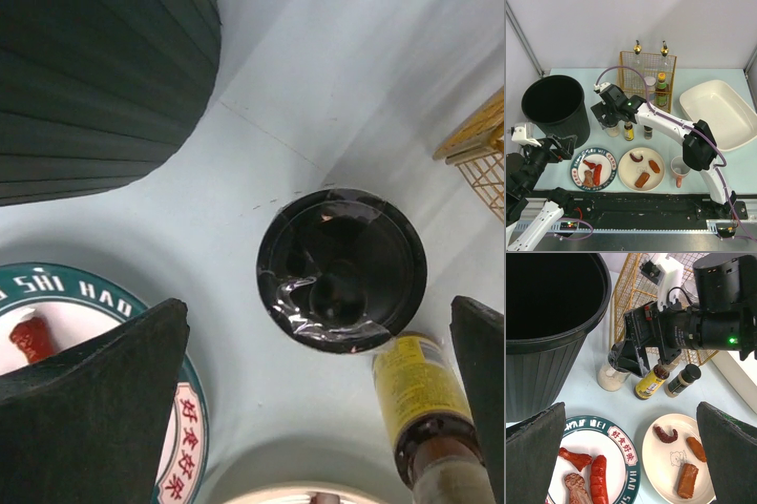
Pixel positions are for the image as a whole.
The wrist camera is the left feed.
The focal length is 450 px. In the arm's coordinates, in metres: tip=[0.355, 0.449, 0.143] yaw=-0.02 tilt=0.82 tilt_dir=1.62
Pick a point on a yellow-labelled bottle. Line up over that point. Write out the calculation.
Yellow-labelled bottle: at (417, 399)
Spot straight below the gripper: (320, 300)
Gap right in the picture ≈ 0.038 m
Gap up in the picture ≈ -0.046 m
Picture right, in the arm's axes = (cos(yaw), sin(yaw)) = (cos(-0.02), sin(-0.02)) = (1.000, -0.020)
Picture up, in the arm's axes = (-sin(yaw), cos(yaw)) = (0.020, 1.000)
Move = gap right · picture right + gap up · picture up = 0.038 · (1.000, -0.020) + (-0.046) · (0.020, 1.000) = (0.037, -0.047) m
New position = tip + move = (0.355, 0.449) + (0.037, -0.047) = (0.392, 0.402) m
Length of the move = √(0.037² + (-0.047)²) = 0.060 m
Lined up before the move (within 0.02 m)? 0.060 ≥ 0.02, so no
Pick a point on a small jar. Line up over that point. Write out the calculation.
Small jar: at (340, 267)
Spot straight below the gripper: (320, 300)
Gap right in the picture ≈ 0.007 m
Gap up in the picture ≈ 0.012 m
Picture right, in the arm's axes = (cos(yaw), sin(yaw)) = (cos(-0.02), sin(-0.02)) = (1.000, -0.020)
Picture up, in the arm's axes = (-sin(yaw), cos(yaw)) = (0.020, 1.000)
Move = gap right · picture right + gap up · picture up = 0.007 · (1.000, -0.020) + 0.012 · (0.020, 1.000) = (0.007, 0.012) m
New position = tip + move = (0.355, 0.449) + (0.007, 0.012) = (0.362, 0.461) m
Length of the move = √(0.007² + 0.012²) = 0.014 m
Lined up before the move (within 0.02 m)? 0.014 < 0.02, so yes
